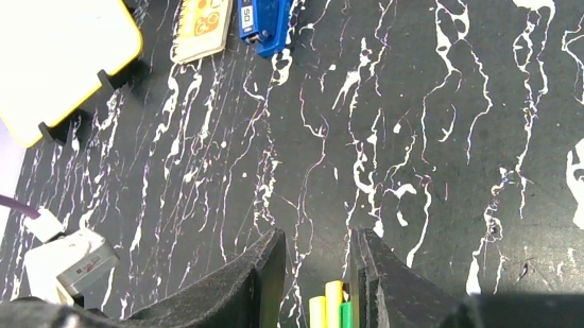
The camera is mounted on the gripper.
From the look of it, the yellow-ended pen located at [319, 304] is 30.0 cm from the camera.
